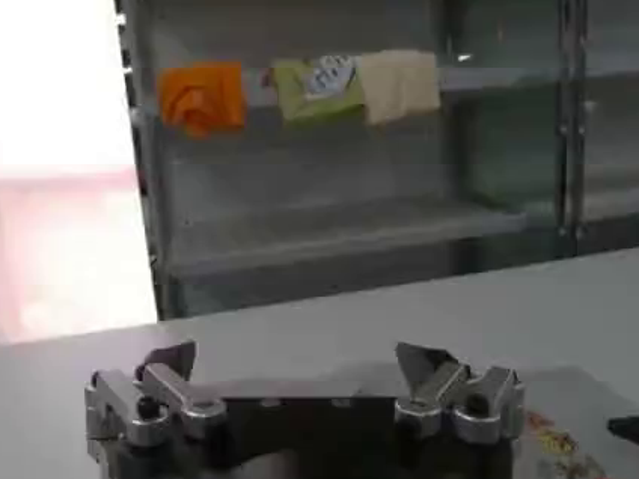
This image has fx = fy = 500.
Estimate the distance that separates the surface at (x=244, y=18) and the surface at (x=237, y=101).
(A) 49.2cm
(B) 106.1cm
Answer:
(A)
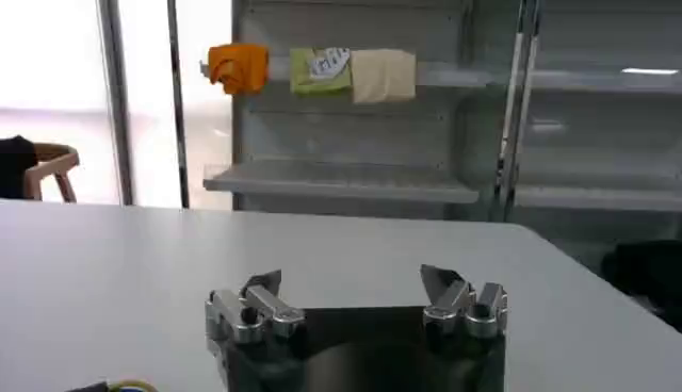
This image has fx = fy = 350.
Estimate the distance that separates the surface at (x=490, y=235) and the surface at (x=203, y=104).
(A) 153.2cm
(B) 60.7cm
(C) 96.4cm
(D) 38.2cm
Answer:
(A)
